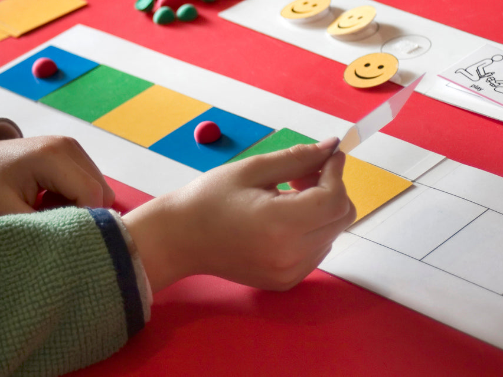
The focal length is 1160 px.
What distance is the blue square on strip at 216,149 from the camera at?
645 mm

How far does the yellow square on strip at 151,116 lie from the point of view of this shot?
681 mm

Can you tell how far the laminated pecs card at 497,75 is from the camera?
660 mm

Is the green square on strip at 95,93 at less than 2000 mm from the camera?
Yep

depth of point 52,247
534 mm

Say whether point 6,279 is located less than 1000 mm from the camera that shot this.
Yep

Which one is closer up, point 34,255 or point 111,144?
Point 34,255

